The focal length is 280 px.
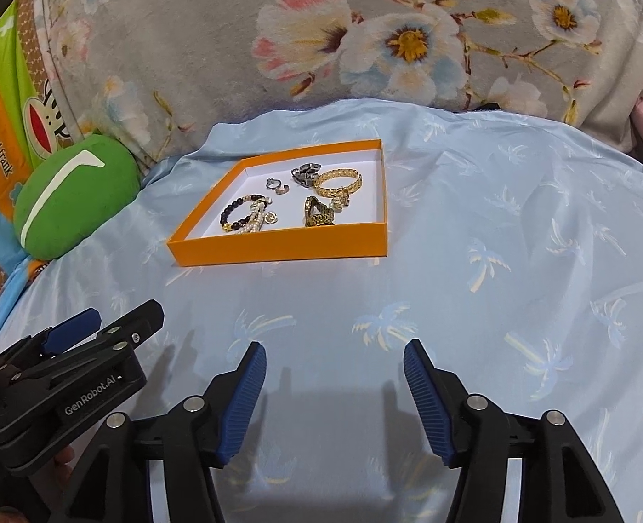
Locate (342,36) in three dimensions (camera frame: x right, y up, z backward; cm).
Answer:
(2.8, 36.7, -35.6)

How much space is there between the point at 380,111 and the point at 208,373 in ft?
1.356

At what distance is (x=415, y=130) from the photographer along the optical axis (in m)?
0.352

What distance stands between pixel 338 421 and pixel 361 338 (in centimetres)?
5.4

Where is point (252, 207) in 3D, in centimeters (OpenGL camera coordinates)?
(-8.1, 6.3, -32.4)

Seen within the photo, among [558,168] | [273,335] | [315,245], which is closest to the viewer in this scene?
[273,335]

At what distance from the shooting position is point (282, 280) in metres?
0.221

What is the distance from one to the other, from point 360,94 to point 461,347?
1.498 feet

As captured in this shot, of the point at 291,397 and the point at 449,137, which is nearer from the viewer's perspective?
the point at 291,397

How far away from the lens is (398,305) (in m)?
0.180

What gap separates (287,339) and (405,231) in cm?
13.4

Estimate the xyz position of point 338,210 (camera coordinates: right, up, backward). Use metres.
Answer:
(0.017, 0.051, -0.285)

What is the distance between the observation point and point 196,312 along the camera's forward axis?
0.693 feet

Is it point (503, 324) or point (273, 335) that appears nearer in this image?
point (503, 324)

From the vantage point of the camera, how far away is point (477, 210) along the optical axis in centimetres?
24.1

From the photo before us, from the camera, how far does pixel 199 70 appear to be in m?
0.405

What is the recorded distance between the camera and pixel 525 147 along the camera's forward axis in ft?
0.951

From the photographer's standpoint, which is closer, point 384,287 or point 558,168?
point 384,287

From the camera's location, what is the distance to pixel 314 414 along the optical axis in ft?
0.437

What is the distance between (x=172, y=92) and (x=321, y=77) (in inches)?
11.56

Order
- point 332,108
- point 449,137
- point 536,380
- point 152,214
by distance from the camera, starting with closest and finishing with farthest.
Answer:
point 536,380, point 449,137, point 152,214, point 332,108

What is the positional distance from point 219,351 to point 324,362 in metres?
0.074

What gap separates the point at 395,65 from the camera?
0.380 metres
